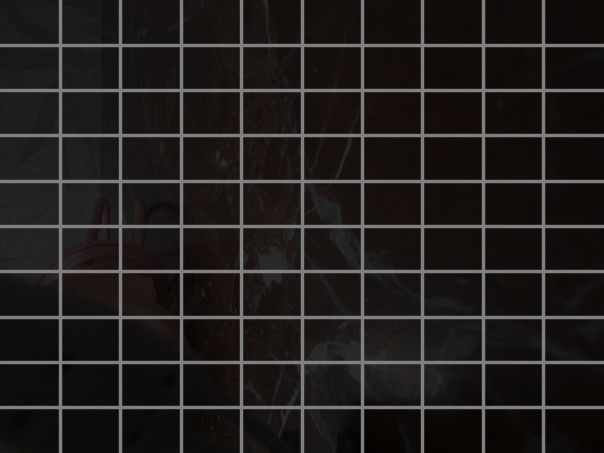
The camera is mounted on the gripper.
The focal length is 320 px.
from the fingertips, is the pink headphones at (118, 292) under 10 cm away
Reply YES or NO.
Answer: NO
